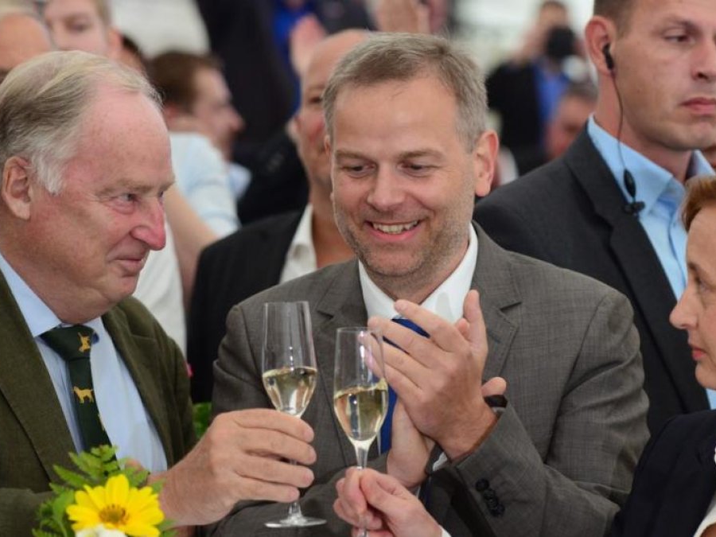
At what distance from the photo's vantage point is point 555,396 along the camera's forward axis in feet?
12.0

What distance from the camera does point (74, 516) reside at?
2.83m

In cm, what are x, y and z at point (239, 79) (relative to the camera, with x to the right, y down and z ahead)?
(-76, -121, 995)

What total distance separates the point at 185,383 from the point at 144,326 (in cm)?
19

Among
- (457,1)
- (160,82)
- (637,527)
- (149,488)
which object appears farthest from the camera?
(457,1)

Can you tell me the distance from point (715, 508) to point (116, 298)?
1446mm

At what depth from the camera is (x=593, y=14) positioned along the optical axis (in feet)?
17.0

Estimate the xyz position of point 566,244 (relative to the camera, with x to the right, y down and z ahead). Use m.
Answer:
(0.62, -0.07, 4.64)

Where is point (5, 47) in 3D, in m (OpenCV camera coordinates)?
(-1.20, -0.75, 5.29)

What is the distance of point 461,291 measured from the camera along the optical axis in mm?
3767

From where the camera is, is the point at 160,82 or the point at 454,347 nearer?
the point at 454,347

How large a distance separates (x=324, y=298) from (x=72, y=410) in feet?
2.19

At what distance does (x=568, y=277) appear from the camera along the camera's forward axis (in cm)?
382

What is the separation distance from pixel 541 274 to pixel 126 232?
1017 mm

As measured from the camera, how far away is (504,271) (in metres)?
3.83

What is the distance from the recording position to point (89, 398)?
3.72 metres

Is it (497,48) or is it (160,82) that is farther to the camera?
(497,48)

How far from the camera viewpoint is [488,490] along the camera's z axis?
3378mm

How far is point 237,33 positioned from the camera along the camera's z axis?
9957 mm

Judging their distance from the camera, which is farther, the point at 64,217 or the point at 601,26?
the point at 601,26

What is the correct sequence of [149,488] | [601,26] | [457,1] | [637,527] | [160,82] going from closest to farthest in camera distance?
[149,488] → [637,527] → [601,26] → [160,82] → [457,1]

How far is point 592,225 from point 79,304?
1740mm

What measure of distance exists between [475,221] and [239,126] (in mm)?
5386
